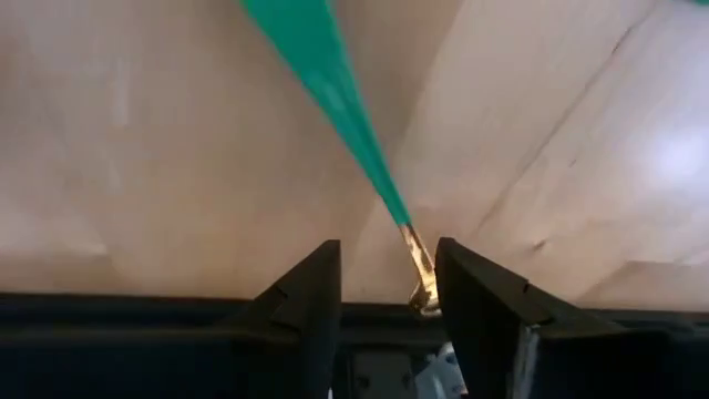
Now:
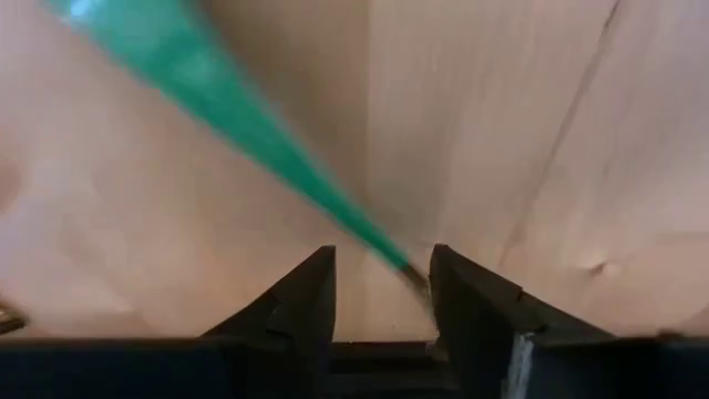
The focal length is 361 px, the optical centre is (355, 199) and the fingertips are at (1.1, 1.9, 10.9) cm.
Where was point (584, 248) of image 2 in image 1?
[534, 228]
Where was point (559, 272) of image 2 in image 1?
[513, 246]
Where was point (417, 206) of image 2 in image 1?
[429, 177]
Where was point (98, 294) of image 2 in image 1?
[75, 233]
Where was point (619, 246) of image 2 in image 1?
[560, 228]
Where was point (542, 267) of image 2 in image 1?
[502, 241]
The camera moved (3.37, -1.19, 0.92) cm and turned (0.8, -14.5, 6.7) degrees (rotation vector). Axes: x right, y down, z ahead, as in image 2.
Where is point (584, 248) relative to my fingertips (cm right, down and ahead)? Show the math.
Same point in image 1: (534, 228)
Lens distortion: small
Without the rotation = (534, 228) rotated by (-0.8, 14.5, -6.7) degrees = (671, 208)
Disparity in x = 671 - 584 = 87 px
Pixels from centre = 671 - 355 = 316 px
Depth = (focal length · move right - pixels from centre · move ahead) / disparity = (361 · 3.37 - 316 · 0.92) / 87 = (1216.57 - 290.72) / 87 = 925.85 / 87 = 10.6 cm
Right of the camera = (x - centre x) · depth / focal length = (584 - 355) · 10.6 / 361 = 6.7 cm
Down from the camera = (y - centre y) · depth / focal length = (248 - 199) · 10.6 / 361 = 1.4 cm
From the fingertips = (right, down, depth) - fingertips = (6.7, 1.4, 10.6) - (1.1, 1.9, 10.9) = (5.6, -0.5, -0.3) cm
Between the fingers? no
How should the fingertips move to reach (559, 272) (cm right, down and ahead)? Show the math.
Same point in image 1: (513, 246)
Lens distortion: small
Without the rotation = (513, 246) rotated by (-0.8, 14.5, -6.7) degrees = (645, 232)
Disparity in x = 645 - 559 = 86 px
Pixels from centre = 645 - 355 = 290 px
Depth = (focal length · move right - pixels from centre · move ahead) / disparity = (361 · 3.37 - 290 · 0.92) / 86 = (1216.57 - 266.8) / 86 = 949.77 / 86 = 11.0 cm
Right of the camera = (x - centre x) · depth / focal length = (559 - 355) · 11.0 / 361 = 6.2 cm
Down from the camera = (y - centre y) · depth / focal length = (272 - 199) · 11.0 / 361 = 2.2 cm
From the fingertips = (right, down, depth) - fingertips = (6.2, 2.2, 11.0) - (1.1, 1.9, 10.9) = (5.1, 0.3, 0.1) cm
Between the fingers? no
